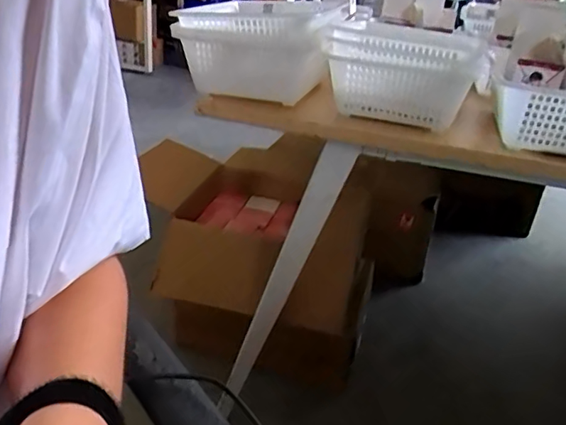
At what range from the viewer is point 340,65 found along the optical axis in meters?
0.916

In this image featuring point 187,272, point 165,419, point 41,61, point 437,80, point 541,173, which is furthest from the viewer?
point 187,272

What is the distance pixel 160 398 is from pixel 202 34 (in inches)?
25.94

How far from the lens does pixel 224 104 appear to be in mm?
931

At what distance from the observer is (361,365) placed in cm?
123.5

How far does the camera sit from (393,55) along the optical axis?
2.810 feet

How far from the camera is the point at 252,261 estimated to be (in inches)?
46.57

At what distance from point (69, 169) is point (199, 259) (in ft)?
3.208

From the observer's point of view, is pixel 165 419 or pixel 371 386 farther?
pixel 371 386

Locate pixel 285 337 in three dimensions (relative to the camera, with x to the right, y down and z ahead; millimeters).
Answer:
(7, 299, 1241)

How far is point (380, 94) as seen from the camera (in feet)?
3.042

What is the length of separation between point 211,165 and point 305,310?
0.610m

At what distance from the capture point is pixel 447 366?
72.18 inches

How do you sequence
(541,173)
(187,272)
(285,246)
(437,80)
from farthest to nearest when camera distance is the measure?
(187,272) → (285,246) → (437,80) → (541,173)

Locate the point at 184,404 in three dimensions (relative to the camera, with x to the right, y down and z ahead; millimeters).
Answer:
(-87, 170, 460)

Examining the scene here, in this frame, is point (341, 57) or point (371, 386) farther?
point (371, 386)

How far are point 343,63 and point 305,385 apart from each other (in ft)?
2.405

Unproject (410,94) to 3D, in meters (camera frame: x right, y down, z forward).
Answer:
(0.221, -0.206, 0.908)

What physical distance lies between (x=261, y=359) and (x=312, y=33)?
732mm

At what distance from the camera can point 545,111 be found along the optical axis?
77.4 centimetres

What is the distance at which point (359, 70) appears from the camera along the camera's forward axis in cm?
89.5

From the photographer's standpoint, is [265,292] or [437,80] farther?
[265,292]

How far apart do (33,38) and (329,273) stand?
95.0 centimetres
